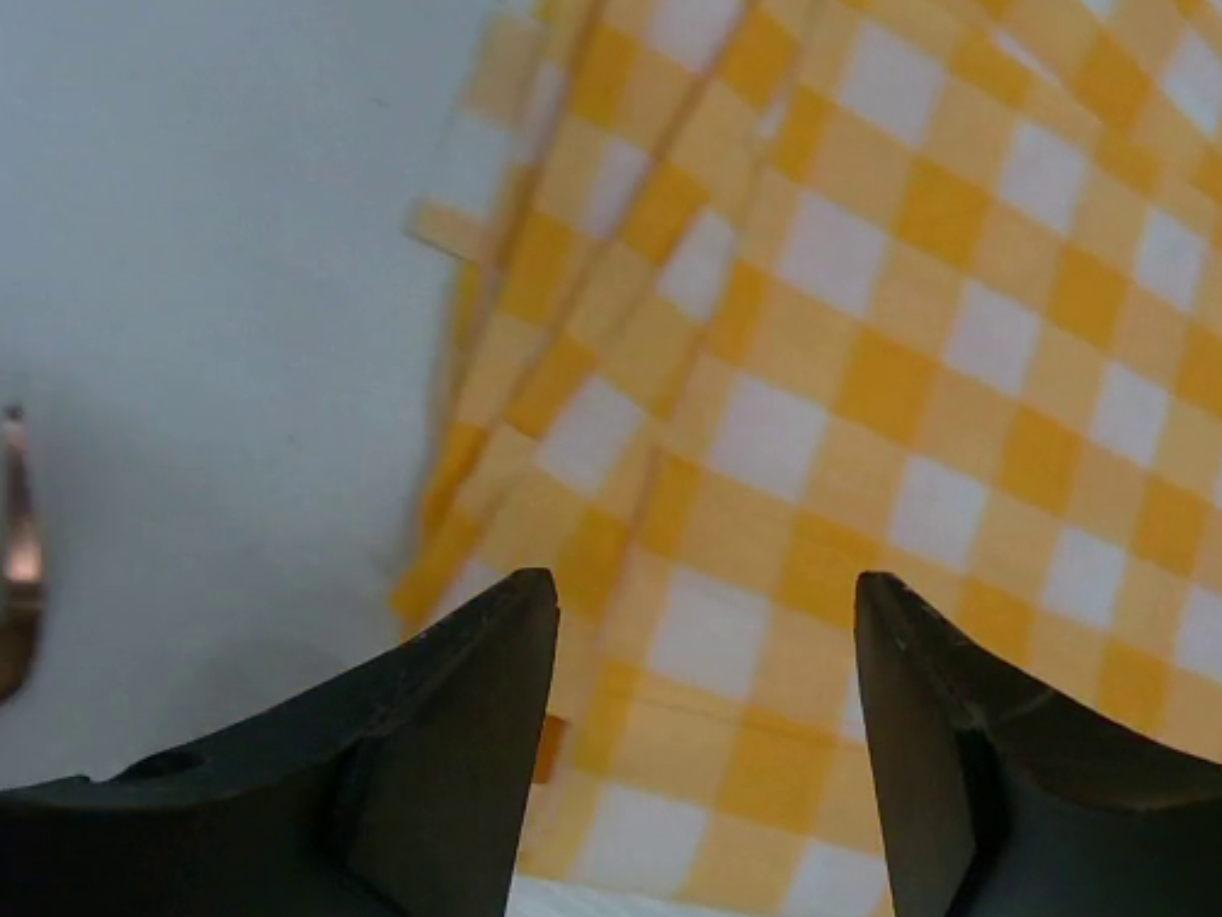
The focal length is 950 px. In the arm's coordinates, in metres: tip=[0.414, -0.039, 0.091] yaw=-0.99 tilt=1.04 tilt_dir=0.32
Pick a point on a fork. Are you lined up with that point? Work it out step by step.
Fork: at (3, 549)
Going straight down, the gripper lands at: (600, 586)
Error right in the picture ≈ -0.114 m
Error up in the picture ≈ 0.008 m
Picture right, in the arm's axes = (cos(yaw), sin(yaw)) = (cos(-0.99), sin(-0.99)) = (0.549, -0.836)
Picture up, in the arm's axes = (-sin(yaw), cos(yaw)) = (0.836, 0.549)
Move = error right × picture right + error up × picture up = -0.114 × (0.549, -0.836) + 0.008 × (0.836, 0.549) = (-0.056, 0.100) m
New position = tip + move = (0.414, -0.039) + (-0.056, 0.100) = (0.358, 0.061) m
Length of the move = √((-0.056)² + 0.100²) = 0.115 m
Lined up (within 0.02 m)? 0.115 ≥ 0.02, so no
